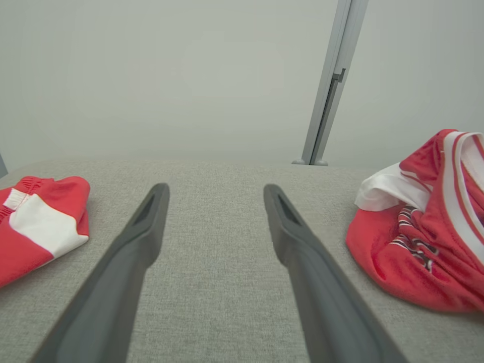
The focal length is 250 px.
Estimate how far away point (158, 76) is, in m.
0.65
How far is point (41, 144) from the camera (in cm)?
76.2
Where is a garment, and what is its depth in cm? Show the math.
Pixel: (447, 243)
Edge pixels: (440, 310), (472, 132)
Apparent size = sqrt((472 - 440)**2 + (310 - 132)**2) = 181 px
True size ~ 15.3 cm
Depth = focal length * true size / apparent size = 250 * 15.3 / 181 = 21.1 cm
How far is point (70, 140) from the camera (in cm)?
75.2
